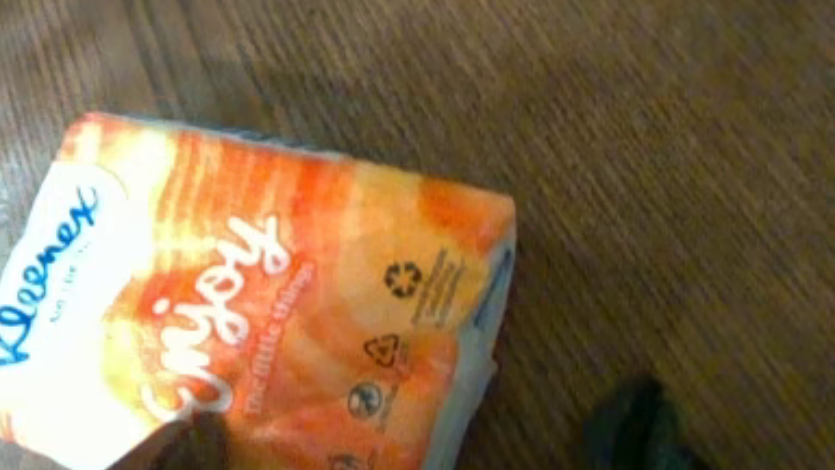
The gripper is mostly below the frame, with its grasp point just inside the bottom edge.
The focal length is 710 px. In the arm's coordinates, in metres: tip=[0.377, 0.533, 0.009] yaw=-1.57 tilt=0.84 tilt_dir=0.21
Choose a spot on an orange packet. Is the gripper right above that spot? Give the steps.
Orange packet: pixel (251, 281)
Going straight down, the gripper lands at: (401, 466)
Gap right in the picture ≈ -0.017 m
Gap up in the picture ≈ 0.023 m
Picture right, in the arm's axes = (cos(yaw), sin(yaw)) = (cos(-1.57), sin(-1.57)) = (0.001, -1.000)
Picture up, in the arm's axes = (-sin(yaw), cos(yaw)) = (1.000, 0.001)
Move = gap right × picture right + gap up × picture up = -0.017 × (0.001, -1.000) + 0.023 × (1.000, 0.001) = (0.023, 0.017) m
Target = tip + move = (0.377, 0.533) + (0.023, 0.017) = (0.400, 0.550) m
Length of the move = √(0.023² + 0.017²) = 0.029 m
Lined up (within 0.02 m)? 0.029 ≥ 0.02, so no
